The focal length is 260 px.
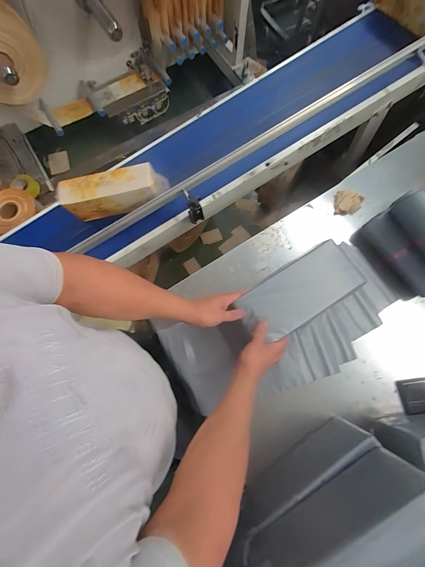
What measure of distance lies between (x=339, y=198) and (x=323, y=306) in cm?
36.0

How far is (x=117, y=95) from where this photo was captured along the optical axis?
1.629m

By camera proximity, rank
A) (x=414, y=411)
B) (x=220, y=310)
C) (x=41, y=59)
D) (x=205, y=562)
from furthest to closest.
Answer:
(x=41, y=59)
(x=414, y=411)
(x=220, y=310)
(x=205, y=562)

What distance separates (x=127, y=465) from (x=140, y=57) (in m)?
2.183

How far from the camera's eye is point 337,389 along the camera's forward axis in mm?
636

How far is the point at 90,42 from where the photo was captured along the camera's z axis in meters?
1.545

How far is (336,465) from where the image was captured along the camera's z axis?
1.557ft

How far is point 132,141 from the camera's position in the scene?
163.5cm

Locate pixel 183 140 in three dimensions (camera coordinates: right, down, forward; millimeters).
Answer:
(-120, -590, 1057)

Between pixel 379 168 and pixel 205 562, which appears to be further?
pixel 379 168

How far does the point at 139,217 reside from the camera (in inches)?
34.56

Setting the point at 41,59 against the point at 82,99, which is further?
the point at 82,99

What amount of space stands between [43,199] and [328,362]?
5.659 feet

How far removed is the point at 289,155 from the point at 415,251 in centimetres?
55.6

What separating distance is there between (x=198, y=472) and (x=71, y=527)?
9.23 inches

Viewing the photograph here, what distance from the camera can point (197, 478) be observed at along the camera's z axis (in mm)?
364

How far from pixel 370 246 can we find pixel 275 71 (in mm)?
832

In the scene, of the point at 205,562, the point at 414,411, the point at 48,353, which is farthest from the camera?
the point at 414,411

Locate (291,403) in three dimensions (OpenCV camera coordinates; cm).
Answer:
(19.2, 29.1, 62.1)

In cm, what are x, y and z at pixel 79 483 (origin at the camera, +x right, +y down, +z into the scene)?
(-10.3, 15.4, 19.7)

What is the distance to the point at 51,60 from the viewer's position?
5.130ft

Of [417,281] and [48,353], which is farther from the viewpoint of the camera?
[417,281]

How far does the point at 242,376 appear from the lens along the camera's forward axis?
0.507 metres
